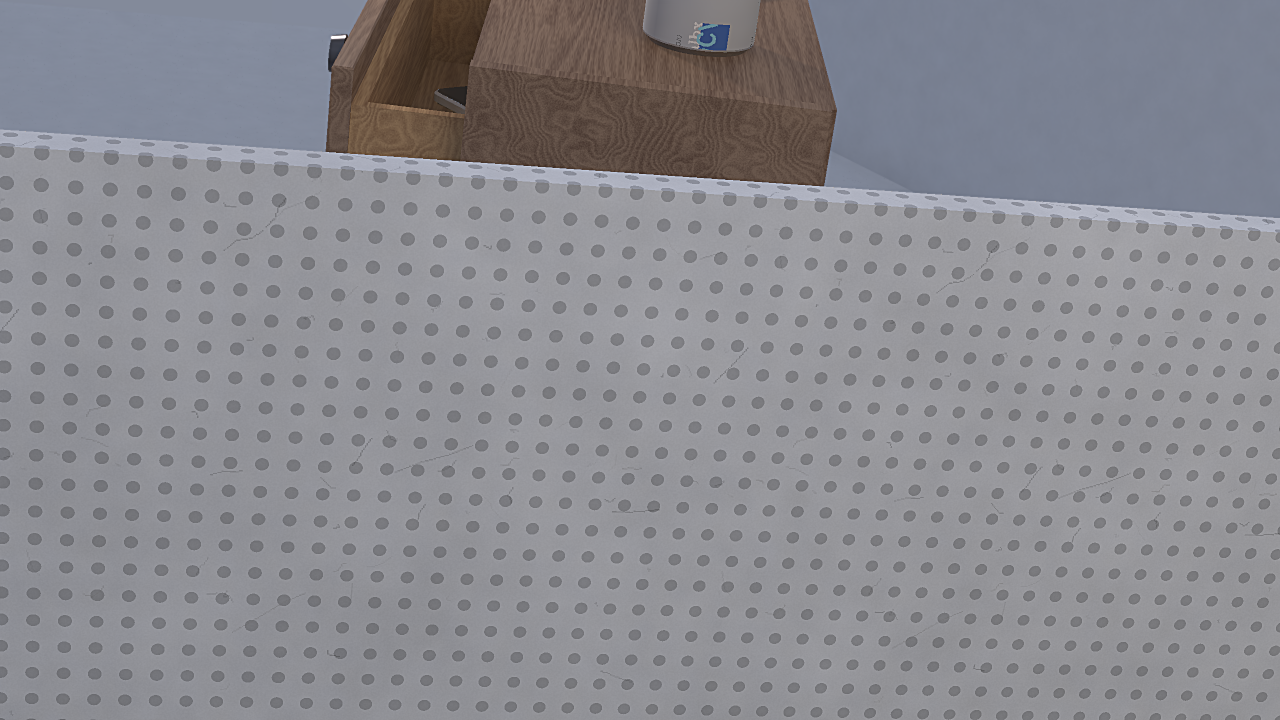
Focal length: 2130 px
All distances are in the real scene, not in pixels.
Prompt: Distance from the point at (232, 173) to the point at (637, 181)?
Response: 16.6 cm

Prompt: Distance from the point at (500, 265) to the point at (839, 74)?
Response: 462.0 cm

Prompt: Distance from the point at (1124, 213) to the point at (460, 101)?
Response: 65.8 cm

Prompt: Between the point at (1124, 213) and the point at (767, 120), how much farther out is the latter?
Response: 22.2 cm

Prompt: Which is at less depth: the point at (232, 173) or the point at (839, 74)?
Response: The point at (232, 173)

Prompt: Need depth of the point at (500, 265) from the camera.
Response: 88.3 cm

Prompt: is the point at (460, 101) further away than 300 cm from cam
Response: No

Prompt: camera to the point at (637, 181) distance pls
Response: 88.8 cm

